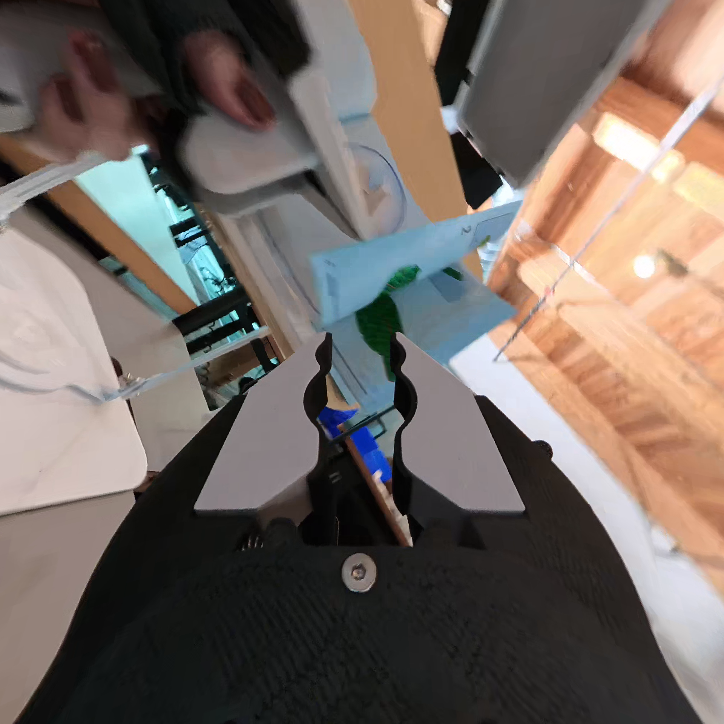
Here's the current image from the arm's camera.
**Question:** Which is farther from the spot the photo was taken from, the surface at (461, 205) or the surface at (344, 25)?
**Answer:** The surface at (461, 205)

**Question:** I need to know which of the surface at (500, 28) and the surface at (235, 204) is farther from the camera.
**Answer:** The surface at (500, 28)

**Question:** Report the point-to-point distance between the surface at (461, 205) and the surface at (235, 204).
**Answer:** About 24.7 centimeters

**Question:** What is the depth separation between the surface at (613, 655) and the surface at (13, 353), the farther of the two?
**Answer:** About 13.8 centimeters

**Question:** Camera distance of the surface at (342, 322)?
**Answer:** About 21.5 centimeters

